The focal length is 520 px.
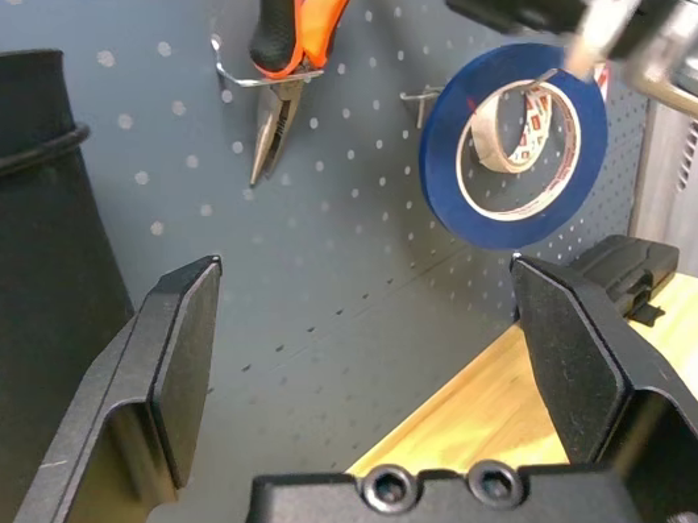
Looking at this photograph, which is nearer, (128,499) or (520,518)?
(520,518)

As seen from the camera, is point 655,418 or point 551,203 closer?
point 655,418

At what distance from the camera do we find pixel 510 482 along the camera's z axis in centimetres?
6.1

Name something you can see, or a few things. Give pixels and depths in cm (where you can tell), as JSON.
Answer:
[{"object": "orange-and-black-handled pliers", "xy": [285, 61], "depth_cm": 21.7}, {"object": "blue tape roll", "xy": [451, 140]}]

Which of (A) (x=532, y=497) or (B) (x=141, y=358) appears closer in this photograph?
(A) (x=532, y=497)

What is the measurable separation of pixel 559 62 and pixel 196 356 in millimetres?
289

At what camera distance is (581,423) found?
3.64 inches

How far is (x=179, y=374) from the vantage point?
0.304 feet

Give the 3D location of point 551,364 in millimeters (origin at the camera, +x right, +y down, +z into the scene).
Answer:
(42, 22, 108)

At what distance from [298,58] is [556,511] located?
204 millimetres

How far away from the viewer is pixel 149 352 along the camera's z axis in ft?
0.290

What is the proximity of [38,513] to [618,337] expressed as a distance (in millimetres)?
90

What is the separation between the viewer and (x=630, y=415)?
8.1 cm

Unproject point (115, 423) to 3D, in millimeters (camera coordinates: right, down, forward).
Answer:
(-36, 25, 78)

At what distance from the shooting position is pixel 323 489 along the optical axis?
0.197 feet

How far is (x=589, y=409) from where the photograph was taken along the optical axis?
0.090 metres

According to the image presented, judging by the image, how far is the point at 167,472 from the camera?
0.090 m
